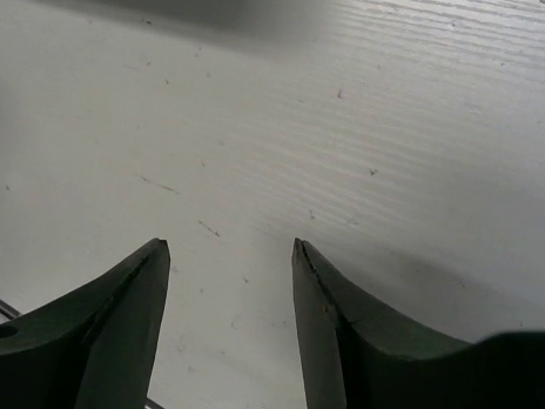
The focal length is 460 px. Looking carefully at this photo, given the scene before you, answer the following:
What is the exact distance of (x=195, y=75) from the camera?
0.255 meters

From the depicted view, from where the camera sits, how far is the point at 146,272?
116 mm

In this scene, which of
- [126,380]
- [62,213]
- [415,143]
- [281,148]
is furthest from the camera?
[62,213]

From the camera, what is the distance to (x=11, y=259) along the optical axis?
1.164 feet

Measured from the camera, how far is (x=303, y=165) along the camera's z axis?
24.2cm

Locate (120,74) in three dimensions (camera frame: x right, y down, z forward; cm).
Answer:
(-9.3, -7.9, 27.5)

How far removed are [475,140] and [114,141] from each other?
0.207 metres

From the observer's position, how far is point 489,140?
20.5 centimetres

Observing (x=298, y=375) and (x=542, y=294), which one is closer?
(x=542, y=294)

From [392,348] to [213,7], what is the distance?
22.1 cm

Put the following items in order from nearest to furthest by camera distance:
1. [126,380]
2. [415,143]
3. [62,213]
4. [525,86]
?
[126,380] < [525,86] < [415,143] < [62,213]

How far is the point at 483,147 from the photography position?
20.7 cm

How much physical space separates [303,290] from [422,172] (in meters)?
0.120

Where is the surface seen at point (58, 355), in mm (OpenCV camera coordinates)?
(-30, 21, 62)

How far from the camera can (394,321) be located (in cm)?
8.4

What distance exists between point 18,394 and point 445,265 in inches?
8.08

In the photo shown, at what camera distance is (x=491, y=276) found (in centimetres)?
21.7

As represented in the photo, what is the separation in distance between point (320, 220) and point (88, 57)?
0.177 meters

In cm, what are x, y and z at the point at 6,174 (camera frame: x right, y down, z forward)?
(-20.2, -2.3, 33.7)

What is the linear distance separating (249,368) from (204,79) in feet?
0.573

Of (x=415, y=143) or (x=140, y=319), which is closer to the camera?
(x=140, y=319)

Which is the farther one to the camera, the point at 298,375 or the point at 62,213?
the point at 62,213

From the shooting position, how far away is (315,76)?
0.229 metres
